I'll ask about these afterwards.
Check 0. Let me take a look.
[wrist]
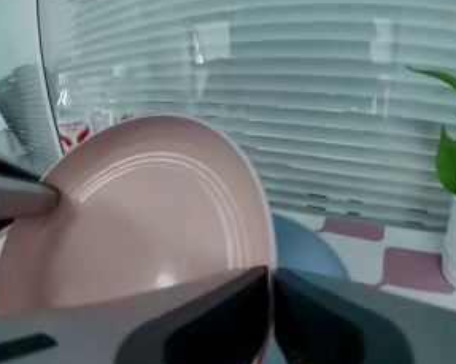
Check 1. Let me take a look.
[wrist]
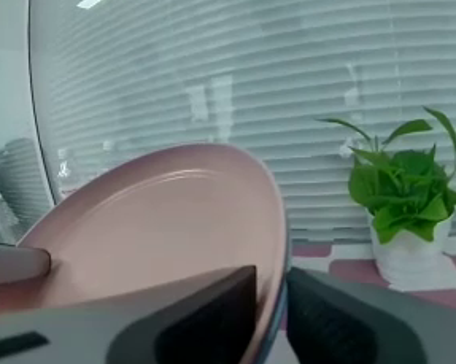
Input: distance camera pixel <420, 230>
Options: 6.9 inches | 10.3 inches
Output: 6.9 inches
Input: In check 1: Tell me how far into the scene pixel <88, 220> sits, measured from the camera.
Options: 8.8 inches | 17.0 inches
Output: 8.8 inches
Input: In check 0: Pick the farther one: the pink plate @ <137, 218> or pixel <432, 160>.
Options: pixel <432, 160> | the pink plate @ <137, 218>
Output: pixel <432, 160>
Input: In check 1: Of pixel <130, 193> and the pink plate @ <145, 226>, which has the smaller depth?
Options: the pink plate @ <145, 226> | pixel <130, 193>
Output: the pink plate @ <145, 226>
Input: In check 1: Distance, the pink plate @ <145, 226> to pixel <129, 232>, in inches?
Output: 0.7 inches.
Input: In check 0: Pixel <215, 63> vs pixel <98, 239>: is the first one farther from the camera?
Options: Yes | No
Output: Yes
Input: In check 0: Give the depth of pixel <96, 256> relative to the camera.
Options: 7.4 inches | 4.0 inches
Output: 7.4 inches
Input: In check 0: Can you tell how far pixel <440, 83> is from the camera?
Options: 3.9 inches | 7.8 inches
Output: 7.8 inches
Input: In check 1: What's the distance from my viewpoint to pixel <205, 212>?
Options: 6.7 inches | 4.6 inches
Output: 6.7 inches
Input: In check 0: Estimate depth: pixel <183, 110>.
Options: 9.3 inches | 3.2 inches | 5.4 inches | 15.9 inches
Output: 15.9 inches
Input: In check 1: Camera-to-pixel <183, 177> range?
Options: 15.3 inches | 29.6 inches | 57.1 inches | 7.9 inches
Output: 7.9 inches
